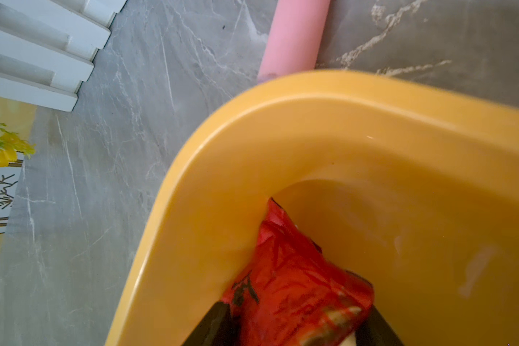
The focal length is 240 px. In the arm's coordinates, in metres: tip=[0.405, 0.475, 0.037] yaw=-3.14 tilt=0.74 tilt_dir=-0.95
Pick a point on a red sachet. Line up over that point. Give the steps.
Red sachet: at (299, 303)
Where the gripper would land: (290, 315)
Gap right in the picture ≈ 0.011 m
Gap up in the picture ≈ 0.010 m
Picture right, in the arm's axes = (cos(yaw), sin(yaw)) = (cos(-3.14), sin(-3.14)) = (-1.000, -0.002)
Picture up, in the arm's axes = (-sin(yaw), cos(yaw)) = (0.002, -1.000)
Move = gap right · picture right + gap up · picture up = 0.011 · (-1.000, -0.002) + 0.010 · (0.002, -1.000) = (-0.011, -0.010) m
New position = tip + move = (0.405, 0.475) + (-0.011, -0.010) = (0.394, 0.465) m
Distance to move = √((-0.011)² + (-0.010)²) = 0.015 m
Lined up to begin with (within 0.02 m)? 0.015 < 0.02, so yes
